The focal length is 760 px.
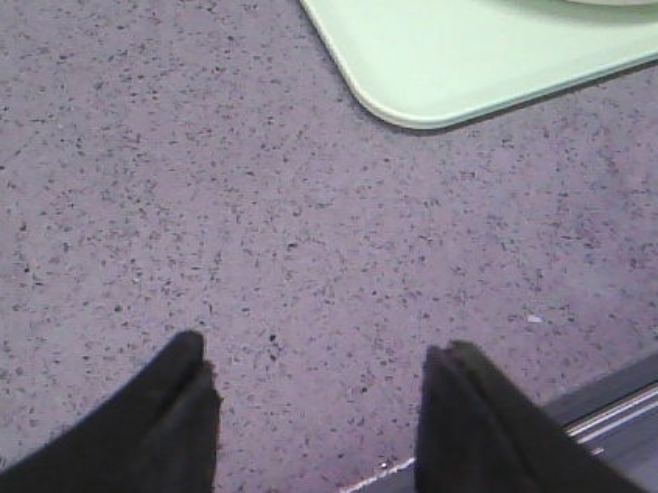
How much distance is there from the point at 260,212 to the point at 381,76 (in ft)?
0.31

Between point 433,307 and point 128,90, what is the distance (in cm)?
17.0

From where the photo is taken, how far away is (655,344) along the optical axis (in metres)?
0.30

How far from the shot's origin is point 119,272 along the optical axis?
0.30m

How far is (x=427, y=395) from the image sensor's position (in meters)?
0.12

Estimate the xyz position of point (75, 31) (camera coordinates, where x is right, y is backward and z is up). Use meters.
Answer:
(-0.122, -0.365, 0.103)

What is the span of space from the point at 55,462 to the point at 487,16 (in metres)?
0.35

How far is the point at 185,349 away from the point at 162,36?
0.29 metres

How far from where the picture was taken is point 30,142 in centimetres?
33.2

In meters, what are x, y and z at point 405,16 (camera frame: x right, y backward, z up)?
(0.038, -0.380, 0.116)

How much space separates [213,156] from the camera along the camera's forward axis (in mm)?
334

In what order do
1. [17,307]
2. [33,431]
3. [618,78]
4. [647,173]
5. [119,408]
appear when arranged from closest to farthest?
[119,408]
[33,431]
[17,307]
[647,173]
[618,78]

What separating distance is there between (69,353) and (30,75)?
0.14m

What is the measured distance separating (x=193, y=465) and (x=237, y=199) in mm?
227

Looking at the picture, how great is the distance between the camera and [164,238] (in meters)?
0.31

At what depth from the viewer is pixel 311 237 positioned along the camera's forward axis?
1.037 ft

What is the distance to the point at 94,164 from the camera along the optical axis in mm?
328

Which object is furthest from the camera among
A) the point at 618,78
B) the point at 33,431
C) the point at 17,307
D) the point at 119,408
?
the point at 618,78

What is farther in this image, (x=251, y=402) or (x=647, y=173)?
(x=647, y=173)

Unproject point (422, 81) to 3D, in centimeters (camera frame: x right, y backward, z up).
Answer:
(4.4, -36.0, 7.8)

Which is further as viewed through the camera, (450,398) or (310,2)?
(310,2)

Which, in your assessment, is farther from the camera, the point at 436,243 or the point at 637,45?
the point at 637,45

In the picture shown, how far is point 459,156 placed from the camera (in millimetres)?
341
